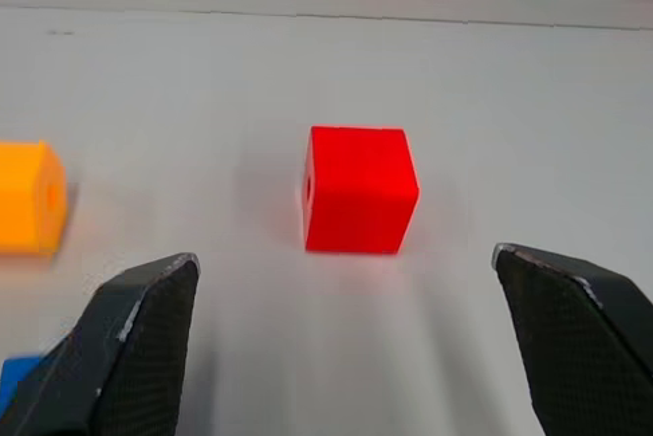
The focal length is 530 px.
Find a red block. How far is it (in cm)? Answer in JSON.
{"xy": [361, 188], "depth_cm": 14.9}
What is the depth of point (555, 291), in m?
0.080
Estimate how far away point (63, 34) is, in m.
0.239
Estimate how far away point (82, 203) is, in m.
0.170
